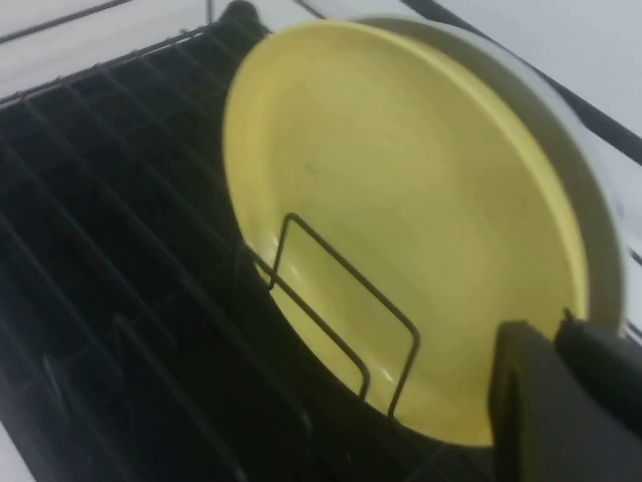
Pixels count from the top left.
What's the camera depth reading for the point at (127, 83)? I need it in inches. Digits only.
17.3
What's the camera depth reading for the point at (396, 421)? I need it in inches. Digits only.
12.0
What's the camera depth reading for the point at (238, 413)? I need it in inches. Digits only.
12.6
